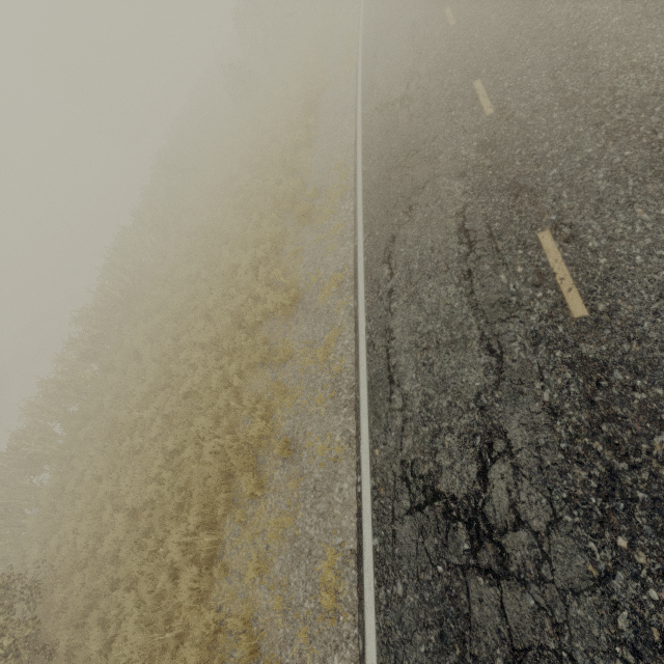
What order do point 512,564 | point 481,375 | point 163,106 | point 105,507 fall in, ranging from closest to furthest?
point 512,564
point 481,375
point 105,507
point 163,106

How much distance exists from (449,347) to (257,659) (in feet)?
19.6

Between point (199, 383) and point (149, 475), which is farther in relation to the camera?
point (199, 383)

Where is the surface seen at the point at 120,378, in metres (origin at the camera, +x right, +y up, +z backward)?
(-7.70, -1.68, -12.10)

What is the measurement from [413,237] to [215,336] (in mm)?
6602

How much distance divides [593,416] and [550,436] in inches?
21.7

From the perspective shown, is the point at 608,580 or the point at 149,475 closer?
the point at 608,580

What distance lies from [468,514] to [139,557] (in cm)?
766

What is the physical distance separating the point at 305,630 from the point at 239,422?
14.6 feet

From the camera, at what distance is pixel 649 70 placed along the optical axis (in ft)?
19.9

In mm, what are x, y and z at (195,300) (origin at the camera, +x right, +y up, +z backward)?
(-5239, 1215, -12750)

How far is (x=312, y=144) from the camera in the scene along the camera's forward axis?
535 inches

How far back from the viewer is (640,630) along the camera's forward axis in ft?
10.5

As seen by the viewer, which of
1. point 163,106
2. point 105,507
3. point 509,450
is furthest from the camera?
point 163,106

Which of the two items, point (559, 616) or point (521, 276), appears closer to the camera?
point (559, 616)

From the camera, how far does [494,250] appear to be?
19.9 feet

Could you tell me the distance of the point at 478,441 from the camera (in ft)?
15.6

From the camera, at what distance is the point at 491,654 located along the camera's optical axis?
12.2ft

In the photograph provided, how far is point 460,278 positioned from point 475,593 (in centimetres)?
477

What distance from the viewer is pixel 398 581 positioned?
4582 mm

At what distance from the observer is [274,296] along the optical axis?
8.91 meters

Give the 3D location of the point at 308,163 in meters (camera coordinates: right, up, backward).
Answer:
(-0.91, 6.59, -12.97)

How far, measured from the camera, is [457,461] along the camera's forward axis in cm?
482
